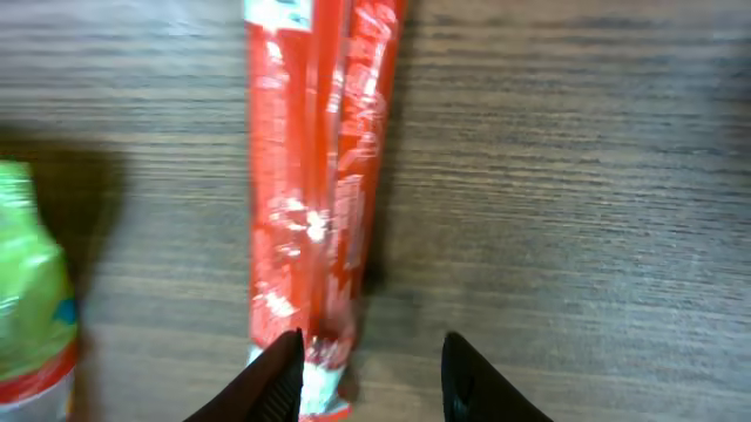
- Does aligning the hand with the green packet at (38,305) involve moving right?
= No
